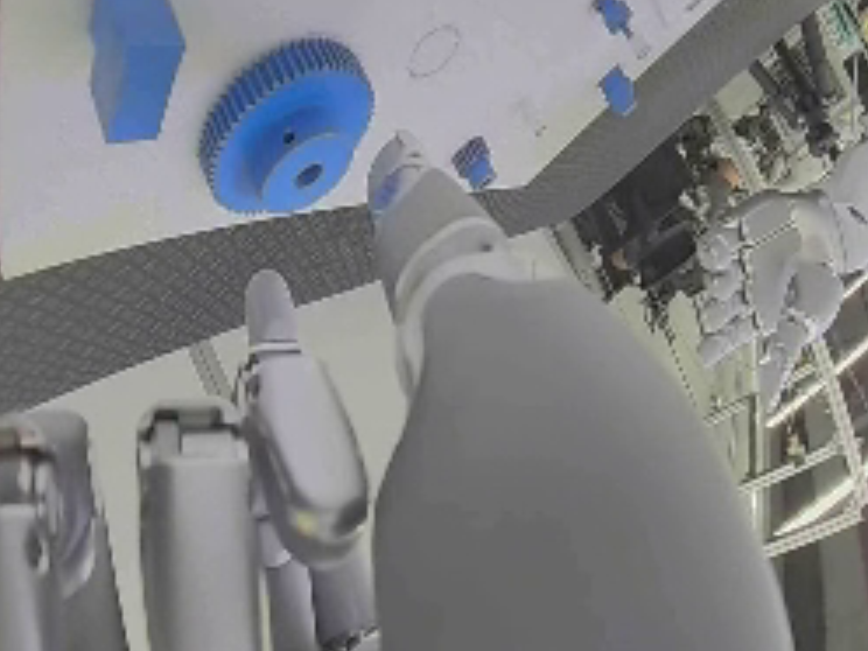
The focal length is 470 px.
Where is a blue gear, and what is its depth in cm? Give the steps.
Pixel: (288, 127)
Opposite edges: (243, 211), (329, 39)
Size in the image = √((329 − 243)² + (211 − 39)²) = 192 px
True size ≈ 5.5 cm
Distance = focal length × true size / size in the image = 470 × 5.5 / 192 = 13.5 cm
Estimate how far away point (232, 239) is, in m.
0.212
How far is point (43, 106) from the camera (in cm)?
9.1
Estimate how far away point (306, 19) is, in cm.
12.1
